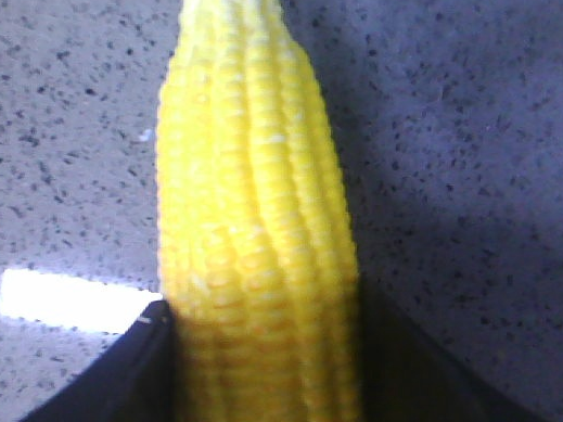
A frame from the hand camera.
Prompt: Point (374, 129) closer than 4 inches to the lens? Yes or no?
Response: No.

Prompt: Need depth of point (203, 87) from the camera.
Response: 4.2 inches.

Prompt: Estimate the distance from the camera to point (80, 384).
Response: 3.0 inches.

Prompt: When you look at this picture and think about how far things are from the camera, which would you say is nearer, point (333, 395) or point (82, 395)?
Response: Point (82, 395).

Prompt: Can you tell me which is farther away, point (27, 379) or point (273, 318)?
Response: Point (27, 379).

